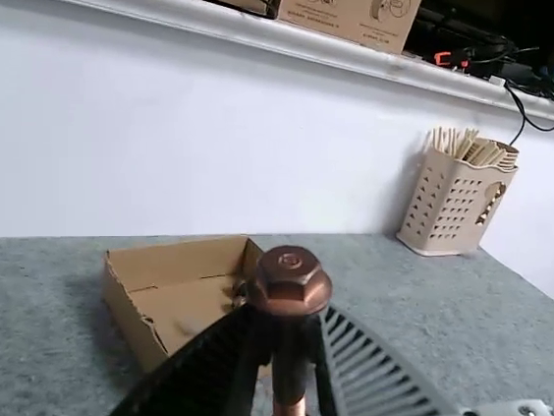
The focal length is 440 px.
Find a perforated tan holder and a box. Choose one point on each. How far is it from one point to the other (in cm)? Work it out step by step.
Perforated tan holder: at (457, 196), depth ≈ 65.8 cm
Box: at (167, 290), depth ≈ 45.2 cm
Difference across the image ≈ 38.4 cm
Depth difference = 65.8 - 45.2 = 20.6 cm
Straight-line distance = √(difference across the image² + depth difference²) = √(38.4² + 20.6²) = 43.6 cm
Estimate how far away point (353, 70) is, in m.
0.531
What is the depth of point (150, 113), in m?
0.467
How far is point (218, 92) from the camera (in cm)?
49.1
